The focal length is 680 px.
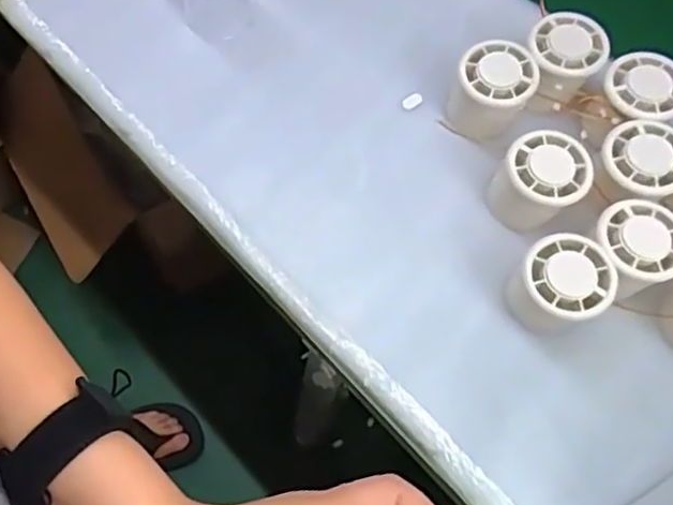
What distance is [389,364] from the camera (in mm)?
486

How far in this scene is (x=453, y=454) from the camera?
469 millimetres

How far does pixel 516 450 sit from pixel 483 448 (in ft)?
0.07

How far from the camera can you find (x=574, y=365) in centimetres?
50.4

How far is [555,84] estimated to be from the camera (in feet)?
1.67

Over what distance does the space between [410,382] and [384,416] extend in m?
0.03

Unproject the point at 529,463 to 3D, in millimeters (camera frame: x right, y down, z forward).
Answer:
(124, 139, 474)

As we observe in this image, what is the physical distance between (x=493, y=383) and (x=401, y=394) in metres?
0.06

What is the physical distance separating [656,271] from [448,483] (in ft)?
0.62

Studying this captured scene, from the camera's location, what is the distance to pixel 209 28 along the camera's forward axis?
1.846 ft

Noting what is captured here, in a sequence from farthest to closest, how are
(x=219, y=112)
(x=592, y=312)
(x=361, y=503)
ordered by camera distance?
(x=219, y=112), (x=592, y=312), (x=361, y=503)

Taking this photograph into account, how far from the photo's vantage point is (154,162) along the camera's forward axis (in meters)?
0.54

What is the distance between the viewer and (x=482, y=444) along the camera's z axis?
47.4 cm

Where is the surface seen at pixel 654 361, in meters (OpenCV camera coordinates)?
(0.215, 0.075, 0.509)

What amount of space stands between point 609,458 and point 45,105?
89.5cm

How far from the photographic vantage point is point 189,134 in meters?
0.58

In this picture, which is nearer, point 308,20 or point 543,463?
point 543,463

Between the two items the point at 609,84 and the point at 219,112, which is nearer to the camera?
the point at 609,84

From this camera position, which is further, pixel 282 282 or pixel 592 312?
pixel 282 282

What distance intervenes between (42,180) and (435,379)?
31.32 inches

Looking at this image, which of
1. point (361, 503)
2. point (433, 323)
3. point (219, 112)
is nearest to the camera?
point (361, 503)

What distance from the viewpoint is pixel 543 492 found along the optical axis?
1.534 ft

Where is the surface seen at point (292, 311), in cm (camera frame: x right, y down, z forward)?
(-3.5, 4.3, 49.9)
